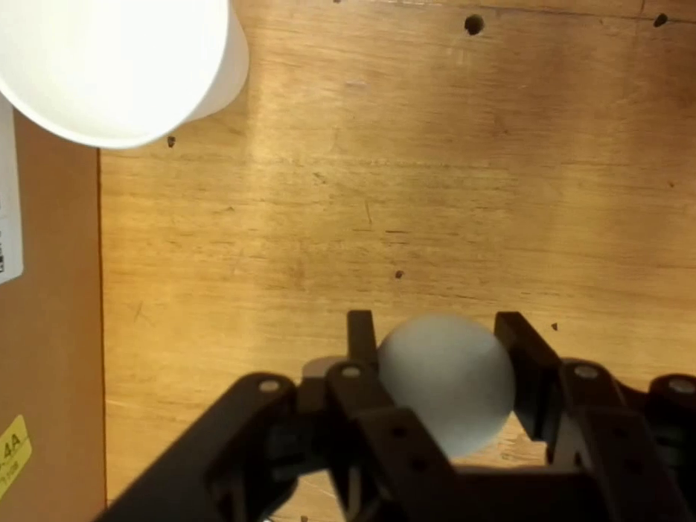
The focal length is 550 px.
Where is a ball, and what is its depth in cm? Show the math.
Pixel: (445, 369)
Opposite edges: (401, 324), (502, 427)
Size in pixels = √((502 - 401)² + (427 - 324)²) = 144 px
Physical size ≈ 3.8 cm
Depth = focal length · physical size / size in pixels = 550 · 3.8 / 144 = 14.5 cm
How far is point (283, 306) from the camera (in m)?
0.315
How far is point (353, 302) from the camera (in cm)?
31.2
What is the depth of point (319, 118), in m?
0.288
